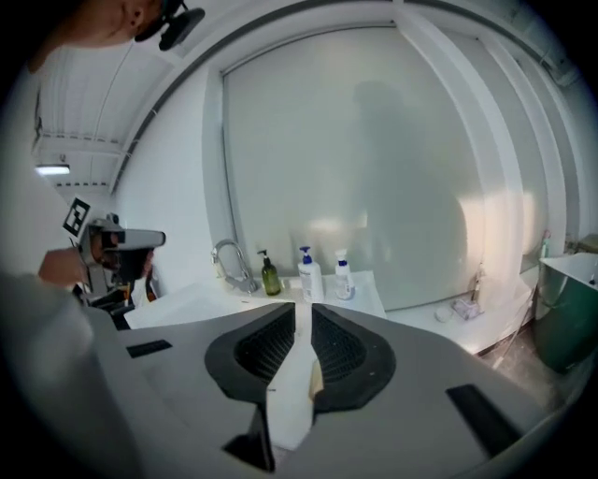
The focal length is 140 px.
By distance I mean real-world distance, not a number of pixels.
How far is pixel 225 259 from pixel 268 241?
290 mm

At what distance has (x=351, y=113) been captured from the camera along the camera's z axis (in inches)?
23.24

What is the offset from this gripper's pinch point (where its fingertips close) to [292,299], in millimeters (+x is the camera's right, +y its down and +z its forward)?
(-20, 184, 402)

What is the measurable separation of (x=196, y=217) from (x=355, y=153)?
0.974 metres

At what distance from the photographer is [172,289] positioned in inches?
40.58

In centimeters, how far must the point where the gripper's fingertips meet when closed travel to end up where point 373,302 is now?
40.1

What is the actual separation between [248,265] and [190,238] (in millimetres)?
437

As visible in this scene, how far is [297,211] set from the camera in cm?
76.1

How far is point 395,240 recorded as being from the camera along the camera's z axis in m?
0.640

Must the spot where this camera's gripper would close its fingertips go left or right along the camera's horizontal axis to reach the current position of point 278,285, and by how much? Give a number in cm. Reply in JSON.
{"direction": "left", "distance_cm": 8.0}

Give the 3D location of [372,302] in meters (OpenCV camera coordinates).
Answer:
(0.227, 0.205, 0.393)

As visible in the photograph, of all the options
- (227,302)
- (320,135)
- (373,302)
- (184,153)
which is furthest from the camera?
(184,153)

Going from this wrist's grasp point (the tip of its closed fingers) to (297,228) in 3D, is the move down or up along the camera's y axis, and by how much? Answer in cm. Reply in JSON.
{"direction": "up", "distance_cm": 10.1}

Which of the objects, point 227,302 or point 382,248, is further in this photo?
point 382,248

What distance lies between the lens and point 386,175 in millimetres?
603

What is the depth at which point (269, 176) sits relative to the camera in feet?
2.540

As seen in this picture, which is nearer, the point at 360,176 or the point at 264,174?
the point at 360,176

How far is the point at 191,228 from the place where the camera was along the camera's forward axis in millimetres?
785

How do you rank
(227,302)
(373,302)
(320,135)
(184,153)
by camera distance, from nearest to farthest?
(373,302) < (227,302) < (320,135) < (184,153)

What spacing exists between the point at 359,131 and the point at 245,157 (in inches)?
27.13

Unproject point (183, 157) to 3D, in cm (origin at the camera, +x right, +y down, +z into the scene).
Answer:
(-81.7, -56.0, 74.3)

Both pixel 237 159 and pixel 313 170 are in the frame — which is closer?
pixel 313 170

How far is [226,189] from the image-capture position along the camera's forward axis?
0.867 meters

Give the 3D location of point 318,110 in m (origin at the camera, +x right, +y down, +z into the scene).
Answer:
(0.102, -0.714, 0.635)

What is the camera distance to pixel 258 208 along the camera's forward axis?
2.704ft

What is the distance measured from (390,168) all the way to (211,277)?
116.9cm

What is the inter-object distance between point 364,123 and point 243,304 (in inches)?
42.00
